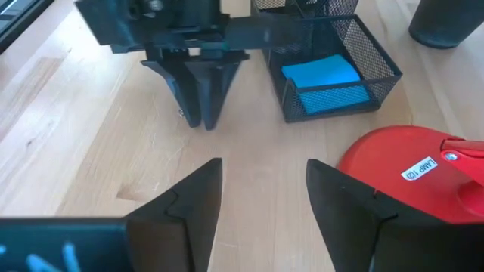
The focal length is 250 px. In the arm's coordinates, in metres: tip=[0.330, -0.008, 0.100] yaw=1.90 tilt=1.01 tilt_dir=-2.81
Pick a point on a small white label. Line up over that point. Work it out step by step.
Small white label: at (427, 163)
Where the gripper would land: (254, 242)
Gap right in the picture ≈ 0.144 m
Gap up in the picture ≈ 0.053 m
Picture right, in the arm's axes = (cos(yaw), sin(yaw)) = (cos(1.90), sin(1.90)) = (-0.323, 0.946)
Picture up, in the arm's axes = (-sin(yaw), cos(yaw)) = (-0.946, -0.323)
Move = gap right × picture right + gap up × picture up = 0.144 × (-0.323, 0.946) + 0.053 × (-0.946, -0.323) = (-0.097, 0.119) m
Goal = tip + move = (0.330, -0.008) + (-0.097, 0.119) = (0.233, 0.111) m
Distance to move = √((-0.097)² + 0.119²) = 0.154 m
Lined up before moving (within 0.02 m)? 0.154 ≥ 0.02, so no
